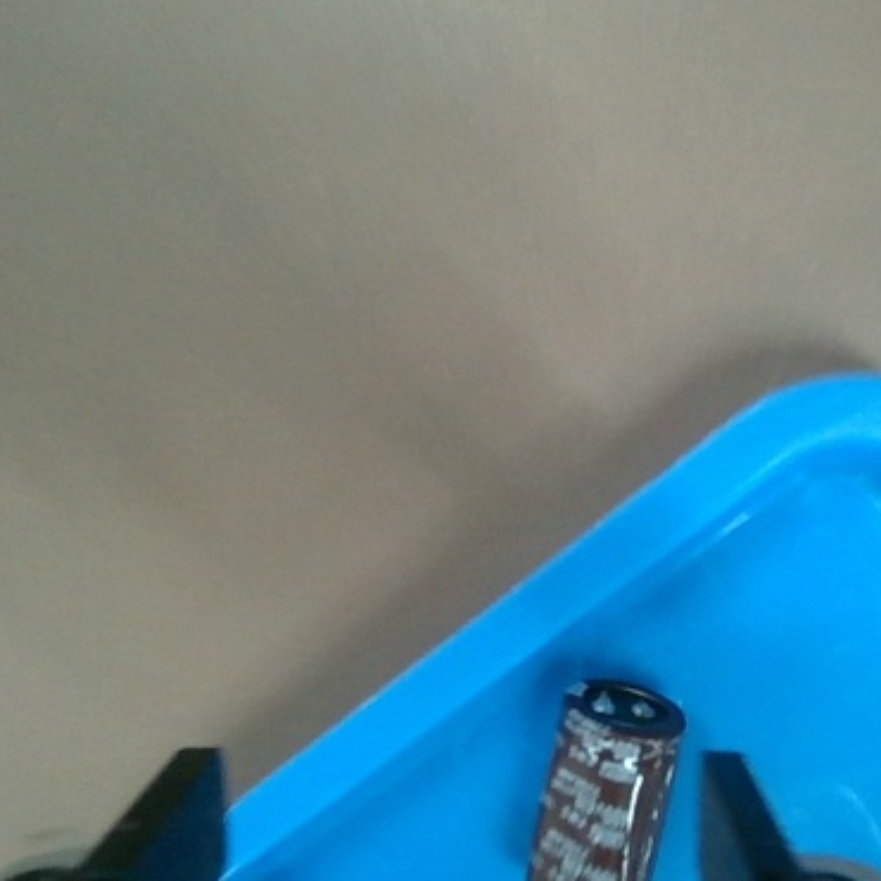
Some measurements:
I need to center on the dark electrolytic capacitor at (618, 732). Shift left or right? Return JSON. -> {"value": "right"}
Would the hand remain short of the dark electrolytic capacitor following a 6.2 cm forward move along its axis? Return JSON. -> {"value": false}
